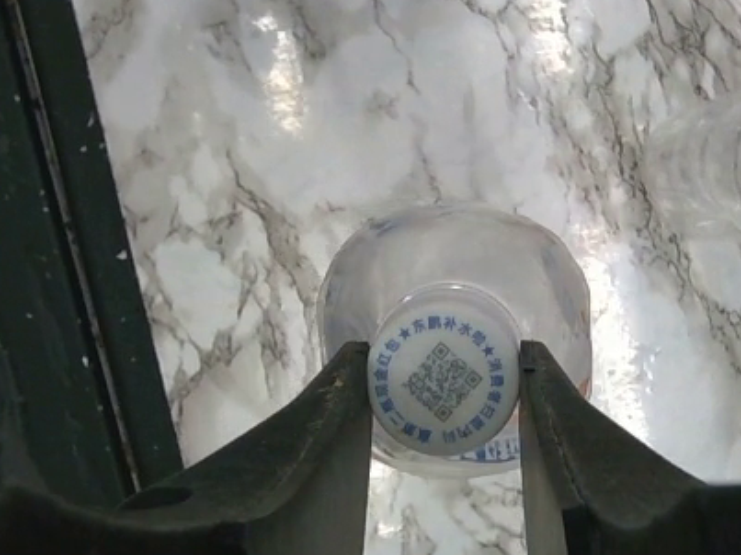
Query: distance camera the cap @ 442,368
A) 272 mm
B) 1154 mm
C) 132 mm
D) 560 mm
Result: C
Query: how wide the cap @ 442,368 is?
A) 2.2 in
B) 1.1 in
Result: B
